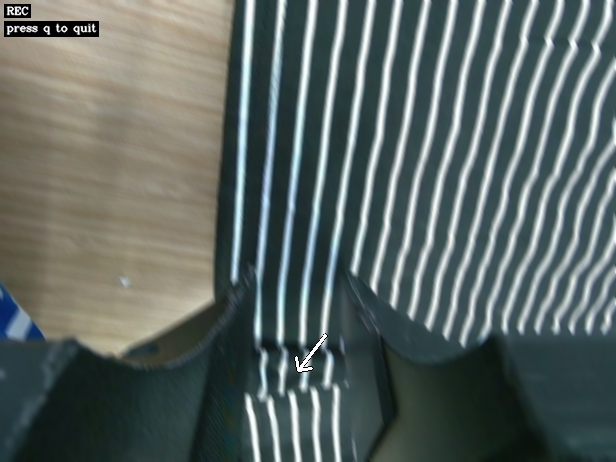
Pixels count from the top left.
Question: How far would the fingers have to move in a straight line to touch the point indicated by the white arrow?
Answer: 0.046 m

